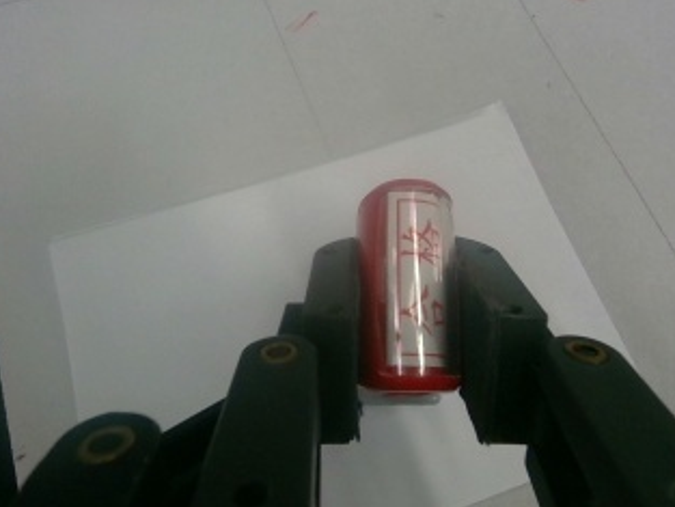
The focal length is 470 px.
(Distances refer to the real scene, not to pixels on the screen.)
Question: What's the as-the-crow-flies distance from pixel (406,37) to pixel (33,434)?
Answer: Just about 6.6 inches.

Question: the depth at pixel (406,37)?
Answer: Approximately 6.6 inches.

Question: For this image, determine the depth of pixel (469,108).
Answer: Close to 6.2 inches.

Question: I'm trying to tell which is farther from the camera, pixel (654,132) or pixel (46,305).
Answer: Pixel (654,132) is the farther one.

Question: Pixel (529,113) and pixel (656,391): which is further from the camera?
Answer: Farther: pixel (529,113)

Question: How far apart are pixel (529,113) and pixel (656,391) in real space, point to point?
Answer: Estimated: 3.8 inches.

